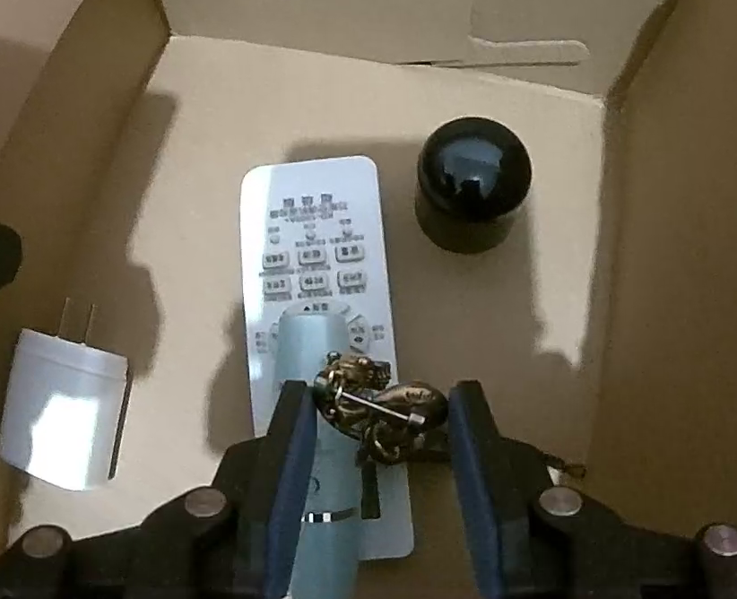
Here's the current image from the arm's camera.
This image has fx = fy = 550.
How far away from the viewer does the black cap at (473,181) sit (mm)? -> 163mm
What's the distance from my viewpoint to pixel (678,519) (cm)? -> 10.2cm
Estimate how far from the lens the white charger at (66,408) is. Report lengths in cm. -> 16.4cm
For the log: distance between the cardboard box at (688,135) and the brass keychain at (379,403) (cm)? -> 11.3cm
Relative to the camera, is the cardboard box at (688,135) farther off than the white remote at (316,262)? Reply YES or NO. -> NO
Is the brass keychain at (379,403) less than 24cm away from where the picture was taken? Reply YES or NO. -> YES
